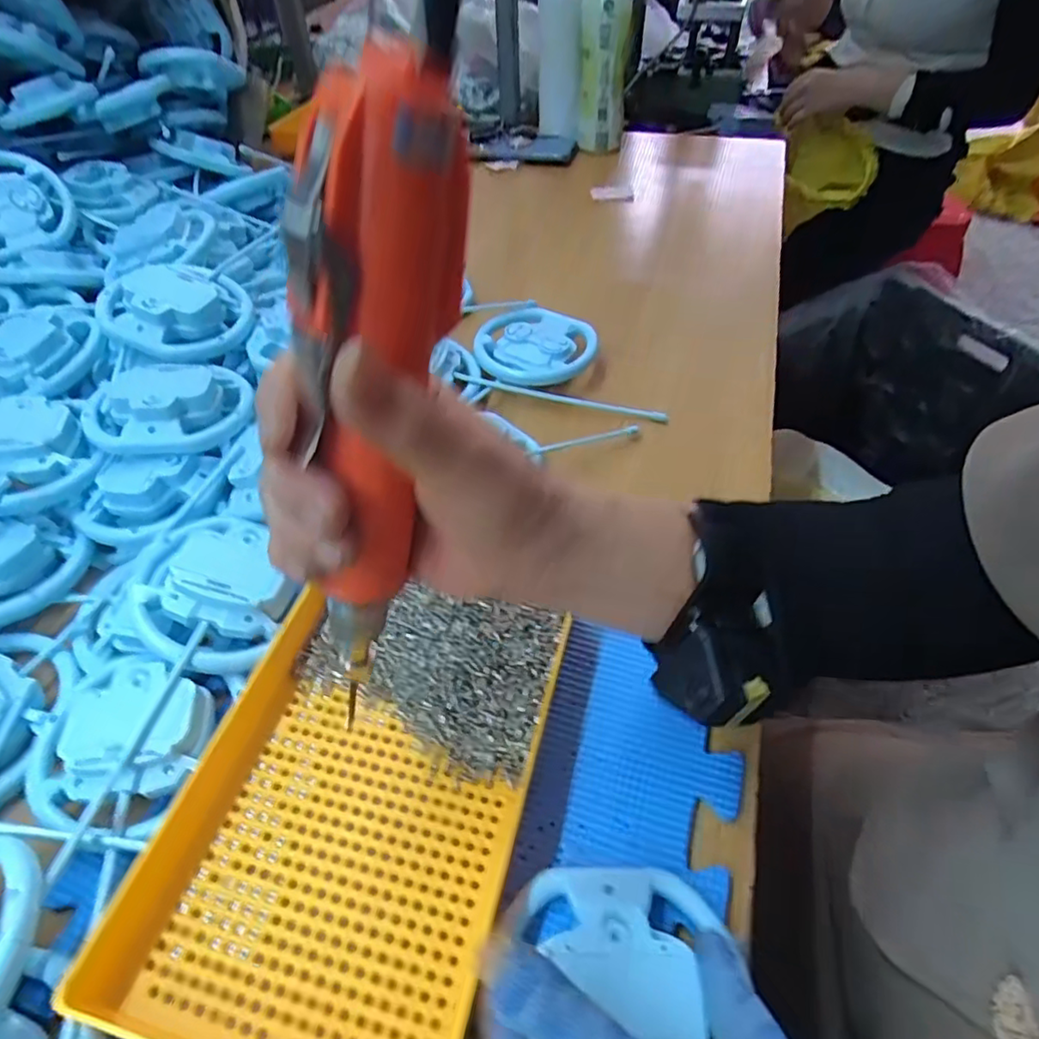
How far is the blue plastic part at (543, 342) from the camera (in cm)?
53.2
